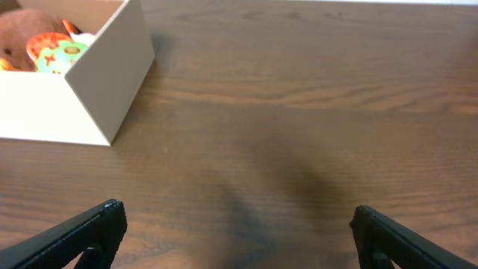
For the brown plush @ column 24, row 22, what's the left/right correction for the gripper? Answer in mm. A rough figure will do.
left: 262
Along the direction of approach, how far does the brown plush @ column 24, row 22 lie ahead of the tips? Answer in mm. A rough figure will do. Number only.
250
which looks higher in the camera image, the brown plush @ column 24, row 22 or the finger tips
the brown plush @ column 24, row 22
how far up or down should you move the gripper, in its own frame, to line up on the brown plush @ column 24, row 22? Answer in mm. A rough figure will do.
up: 72
